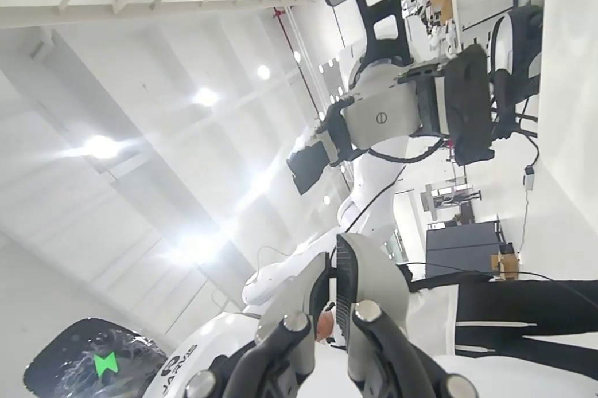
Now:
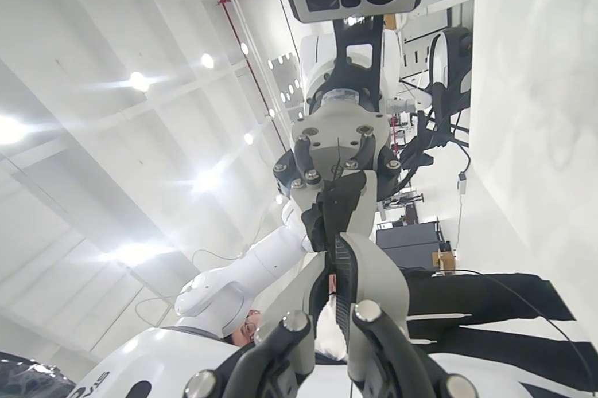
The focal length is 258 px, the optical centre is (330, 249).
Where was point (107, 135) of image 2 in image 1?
[181, 147]
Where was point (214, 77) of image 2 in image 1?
[269, 87]
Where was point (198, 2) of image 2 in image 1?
[257, 18]
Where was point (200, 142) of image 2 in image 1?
[255, 148]
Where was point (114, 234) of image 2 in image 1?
[185, 233]
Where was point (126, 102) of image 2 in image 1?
[196, 116]
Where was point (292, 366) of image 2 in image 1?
on the gripper
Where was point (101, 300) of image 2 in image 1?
[174, 290]
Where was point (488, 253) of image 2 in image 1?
[560, 256]
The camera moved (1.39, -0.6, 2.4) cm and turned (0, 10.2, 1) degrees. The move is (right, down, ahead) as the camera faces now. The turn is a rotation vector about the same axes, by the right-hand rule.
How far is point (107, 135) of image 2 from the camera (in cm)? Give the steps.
Match in image 1: (181, 147)
Lens distortion: small
Corrected for the turn = (181, 147) rotated by (0, -10.2, -1) degrees = (110, 137)
Parallax in x = 110 - 107 = 3 px, too small to triangulate
Depth ~ 367.7 cm
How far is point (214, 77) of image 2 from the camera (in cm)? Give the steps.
Match in image 1: (269, 87)
Lens distortion: small
Corrected for the turn = (269, 87) rotated by (0, -10.2, -1) degrees = (215, 78)
Parallax in x = 215 - 214 = 1 px, too small to triangulate
Depth ~ 505.8 cm
